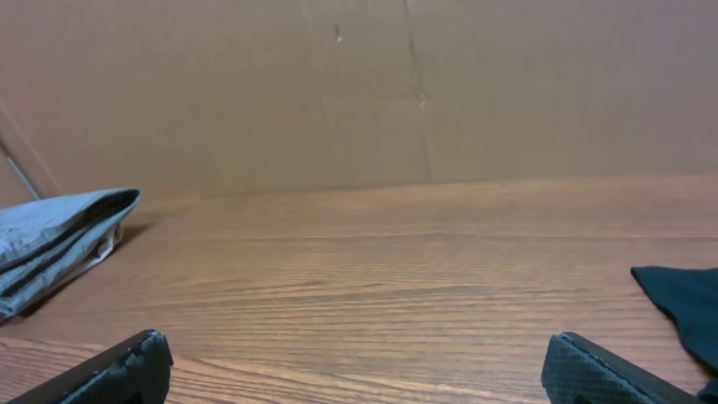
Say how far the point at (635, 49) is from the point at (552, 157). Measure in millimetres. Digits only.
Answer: 159
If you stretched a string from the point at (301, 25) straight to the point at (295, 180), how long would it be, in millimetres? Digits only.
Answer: 252
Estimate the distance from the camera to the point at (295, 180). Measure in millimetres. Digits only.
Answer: 700
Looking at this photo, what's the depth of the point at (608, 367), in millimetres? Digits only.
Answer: 74
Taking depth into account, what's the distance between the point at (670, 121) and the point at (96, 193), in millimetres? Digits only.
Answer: 794
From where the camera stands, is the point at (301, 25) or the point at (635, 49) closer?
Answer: point at (635, 49)
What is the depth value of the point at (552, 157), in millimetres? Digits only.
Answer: 566
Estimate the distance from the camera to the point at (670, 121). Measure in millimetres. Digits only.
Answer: 504
